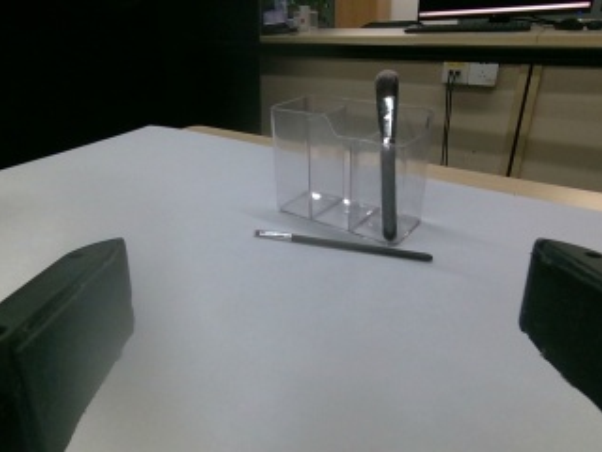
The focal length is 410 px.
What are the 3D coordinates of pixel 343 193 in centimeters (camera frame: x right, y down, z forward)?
(3.5, -2.7, 34.1)

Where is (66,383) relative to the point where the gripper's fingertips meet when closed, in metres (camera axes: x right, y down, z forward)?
(-0.042, 0.018, -0.050)

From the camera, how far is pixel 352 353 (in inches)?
9.29

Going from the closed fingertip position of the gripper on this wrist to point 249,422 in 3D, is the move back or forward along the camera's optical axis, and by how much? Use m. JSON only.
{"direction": "forward", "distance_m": 0.085}

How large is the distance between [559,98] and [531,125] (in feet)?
0.35

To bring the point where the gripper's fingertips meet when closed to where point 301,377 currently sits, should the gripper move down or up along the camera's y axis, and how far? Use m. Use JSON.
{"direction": "down", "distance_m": 0.076}

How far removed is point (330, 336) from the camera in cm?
24.9

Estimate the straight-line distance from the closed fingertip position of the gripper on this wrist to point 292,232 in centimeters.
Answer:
25.0

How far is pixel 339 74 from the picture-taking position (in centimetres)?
162.1

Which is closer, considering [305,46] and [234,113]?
[305,46]

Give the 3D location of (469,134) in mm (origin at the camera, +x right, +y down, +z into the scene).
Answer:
(600, -326, 1475)

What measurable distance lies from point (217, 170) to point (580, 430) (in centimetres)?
42.6

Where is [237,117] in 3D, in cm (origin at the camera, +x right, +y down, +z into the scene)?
(-23.5, -40.2, 151.2)

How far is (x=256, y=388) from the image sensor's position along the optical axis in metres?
0.22

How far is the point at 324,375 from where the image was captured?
22.2 centimetres

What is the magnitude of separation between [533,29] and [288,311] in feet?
5.19

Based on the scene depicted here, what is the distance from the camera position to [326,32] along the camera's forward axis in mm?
1868

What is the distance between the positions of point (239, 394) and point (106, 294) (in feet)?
0.52

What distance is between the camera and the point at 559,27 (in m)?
1.38

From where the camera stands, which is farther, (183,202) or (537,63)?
(537,63)

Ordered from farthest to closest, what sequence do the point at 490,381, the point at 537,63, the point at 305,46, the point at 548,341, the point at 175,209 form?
1. the point at 305,46
2. the point at 537,63
3. the point at 175,209
4. the point at 490,381
5. the point at 548,341

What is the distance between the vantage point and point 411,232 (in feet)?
1.16

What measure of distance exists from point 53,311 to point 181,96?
1604 mm

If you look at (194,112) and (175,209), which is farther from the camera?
(194,112)

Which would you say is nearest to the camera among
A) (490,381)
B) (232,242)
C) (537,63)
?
(490,381)

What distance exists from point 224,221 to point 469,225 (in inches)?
8.70

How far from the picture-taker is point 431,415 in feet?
0.65
